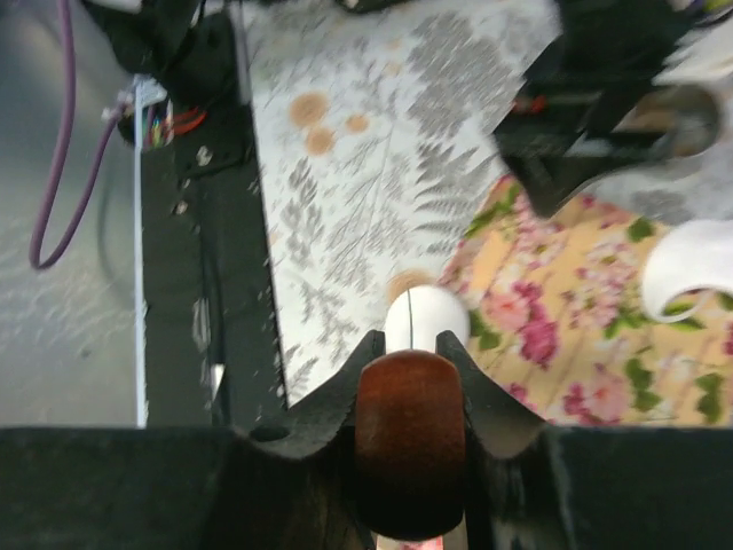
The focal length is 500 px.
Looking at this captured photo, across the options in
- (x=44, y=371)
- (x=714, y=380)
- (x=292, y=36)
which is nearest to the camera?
(x=714, y=380)

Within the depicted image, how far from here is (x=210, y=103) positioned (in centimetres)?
50.9

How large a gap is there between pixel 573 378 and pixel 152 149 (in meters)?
0.450

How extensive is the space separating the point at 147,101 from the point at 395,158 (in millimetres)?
289

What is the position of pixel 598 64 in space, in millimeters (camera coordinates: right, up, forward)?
(127, 116, 261)

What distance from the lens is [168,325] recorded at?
0.446m

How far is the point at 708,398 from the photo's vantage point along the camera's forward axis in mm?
310

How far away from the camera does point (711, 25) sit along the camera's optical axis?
0.814 ft

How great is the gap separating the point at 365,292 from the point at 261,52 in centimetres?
29.5

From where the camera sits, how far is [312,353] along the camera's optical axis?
40.4 centimetres

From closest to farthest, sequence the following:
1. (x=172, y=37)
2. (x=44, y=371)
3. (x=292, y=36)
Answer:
(x=172, y=37) < (x=44, y=371) < (x=292, y=36)

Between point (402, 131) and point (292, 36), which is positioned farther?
point (292, 36)

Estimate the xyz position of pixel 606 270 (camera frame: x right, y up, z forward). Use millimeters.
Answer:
(180, 3, 355)

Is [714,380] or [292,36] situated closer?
[714,380]

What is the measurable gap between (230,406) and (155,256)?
0.538 feet

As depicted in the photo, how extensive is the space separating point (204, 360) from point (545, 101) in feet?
1.077

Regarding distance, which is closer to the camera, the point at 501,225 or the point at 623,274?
the point at 623,274

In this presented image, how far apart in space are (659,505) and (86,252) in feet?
1.805

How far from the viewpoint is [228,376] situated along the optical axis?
0.418m

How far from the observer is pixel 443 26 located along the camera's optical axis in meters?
0.475

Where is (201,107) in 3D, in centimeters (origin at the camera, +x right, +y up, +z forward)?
(-16.3, 16.7, 51.0)

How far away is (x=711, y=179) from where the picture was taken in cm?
35.8

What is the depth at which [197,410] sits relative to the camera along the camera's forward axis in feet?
1.354
